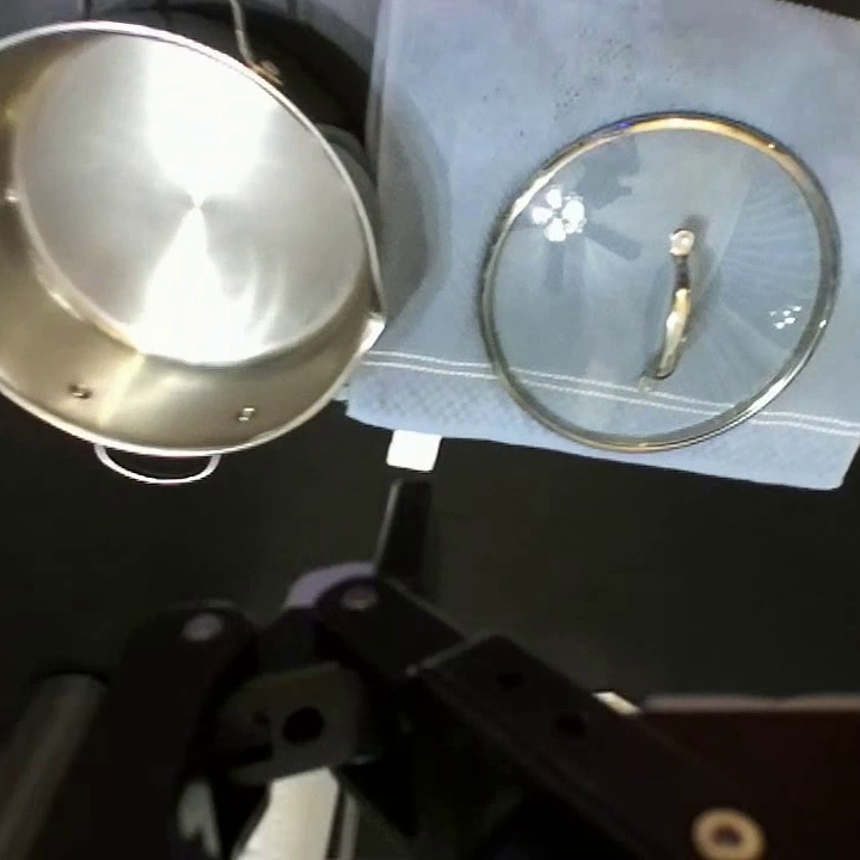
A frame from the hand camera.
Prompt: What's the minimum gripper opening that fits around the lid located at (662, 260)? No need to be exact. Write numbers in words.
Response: Two hundred fifty-three millimetres

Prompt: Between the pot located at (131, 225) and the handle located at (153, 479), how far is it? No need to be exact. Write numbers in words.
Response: Two hundred one millimetres

